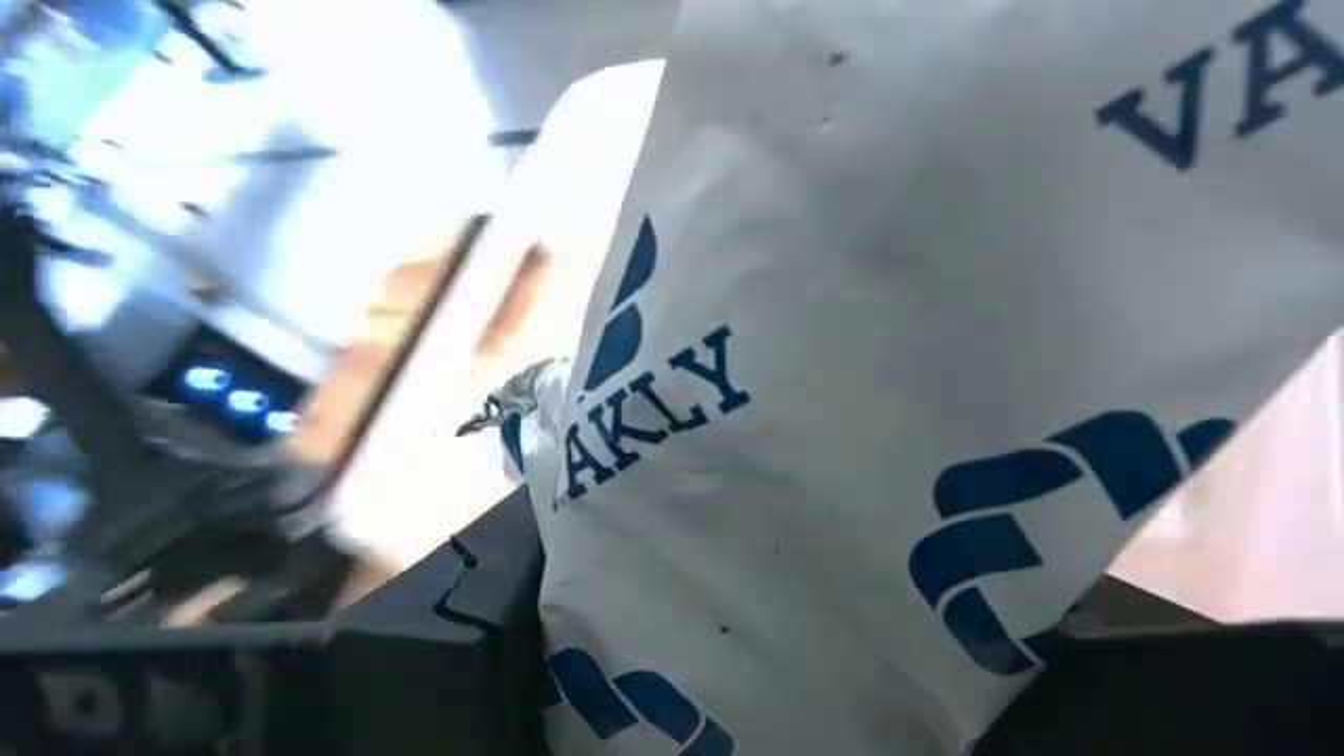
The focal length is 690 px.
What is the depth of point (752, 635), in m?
0.062
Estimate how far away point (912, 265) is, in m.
0.051
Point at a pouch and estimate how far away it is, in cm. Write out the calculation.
Position in the image: (922, 360)
Edge pixels: (565, 378), (1288, 378)
Size in the image = 1288 - 565 = 723 px
Actual size ~ 5.5 cm
Depth = focal length * actual size / size in the image = 690 * 5.5 / 723 = 5.2 cm
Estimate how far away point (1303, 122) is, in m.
0.041
